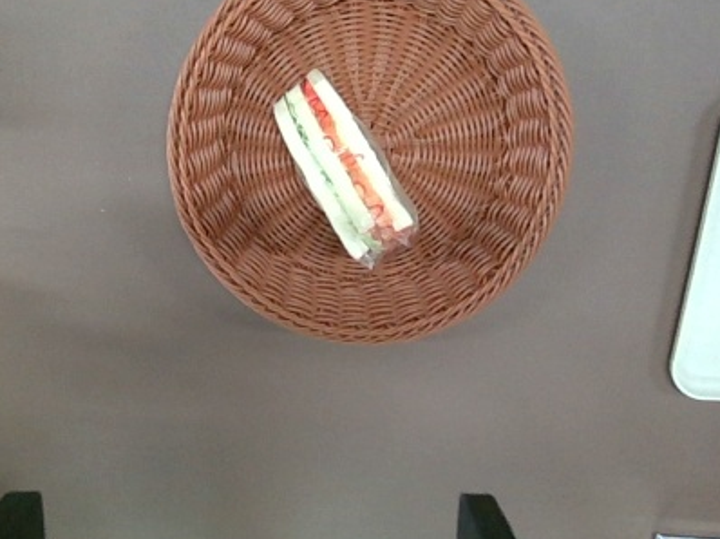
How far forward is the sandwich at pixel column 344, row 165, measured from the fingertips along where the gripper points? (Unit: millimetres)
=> 330 millimetres
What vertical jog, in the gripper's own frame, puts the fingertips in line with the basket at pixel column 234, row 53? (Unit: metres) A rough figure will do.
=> Up by 0.16 metres
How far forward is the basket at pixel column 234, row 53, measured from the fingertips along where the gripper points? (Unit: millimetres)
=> 383 millimetres
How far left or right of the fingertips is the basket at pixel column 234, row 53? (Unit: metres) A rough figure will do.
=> Left by 0.04 metres
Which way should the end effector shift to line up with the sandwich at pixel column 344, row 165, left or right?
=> Right
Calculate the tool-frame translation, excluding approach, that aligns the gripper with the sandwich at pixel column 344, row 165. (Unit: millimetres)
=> Right by 38 millimetres; up by 76 millimetres
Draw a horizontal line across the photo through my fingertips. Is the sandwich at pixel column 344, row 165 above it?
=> Yes
